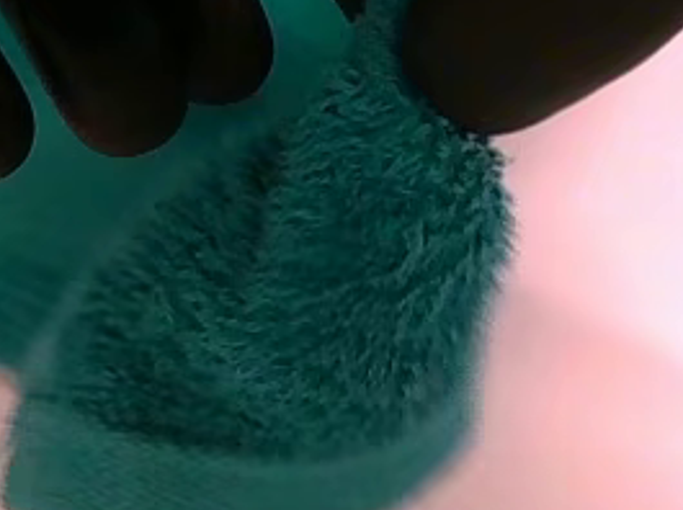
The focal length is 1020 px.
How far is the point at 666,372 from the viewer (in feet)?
0.65

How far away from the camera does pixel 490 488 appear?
193mm

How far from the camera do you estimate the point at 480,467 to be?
194mm

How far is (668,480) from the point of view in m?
0.19
